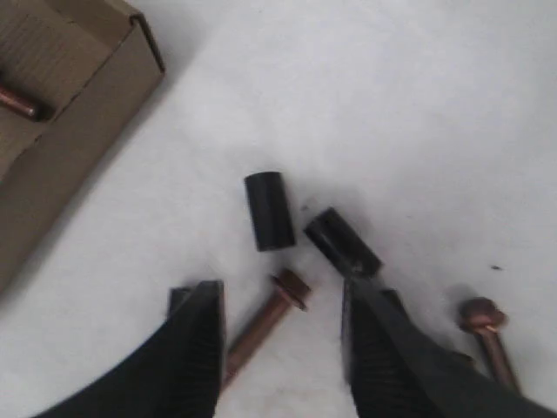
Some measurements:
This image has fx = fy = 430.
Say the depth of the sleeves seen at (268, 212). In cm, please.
21 cm.

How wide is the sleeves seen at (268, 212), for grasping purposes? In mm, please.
20 mm.

